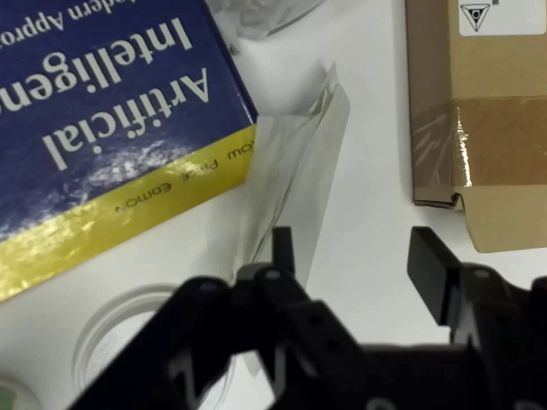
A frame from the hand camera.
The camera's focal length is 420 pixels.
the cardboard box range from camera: 23.5 cm
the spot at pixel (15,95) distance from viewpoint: 18.3 cm
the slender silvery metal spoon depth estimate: not in view
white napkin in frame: yes
